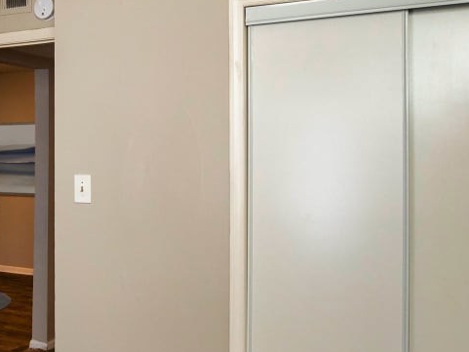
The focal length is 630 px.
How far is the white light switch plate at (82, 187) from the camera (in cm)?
307.4
